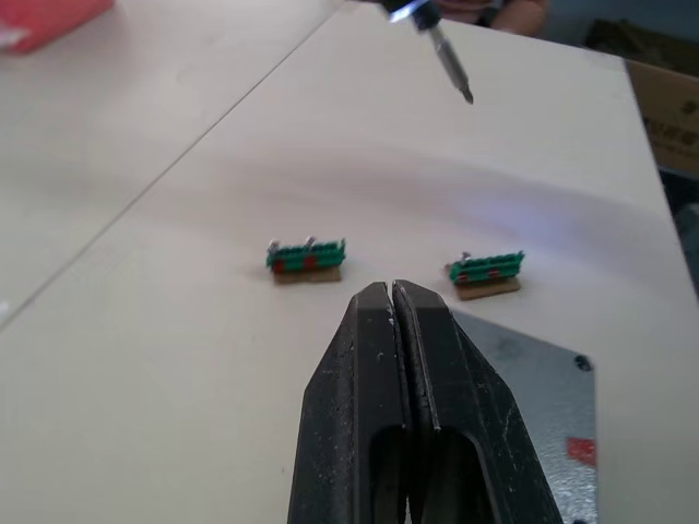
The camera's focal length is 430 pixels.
- Give me the difference in range between the lid seen at (545,404) and point (497,381), the first being farther. (Unit: cm) Leave out the unit.
= 9.8
- Compare the depth of point (342,336) and point (327,15); which is closer to the camera?
= point (342,336)
- Would point (213,297) be farther from the viewpoint than point (421,355)?
= yes
- How far into the scene is point (476,391), counting from the camera, in cm? Leave out the unit.
= 6.4
- Point (342,336) from point (213,297), distance, in cm? Leave out the unit.
= 18.6
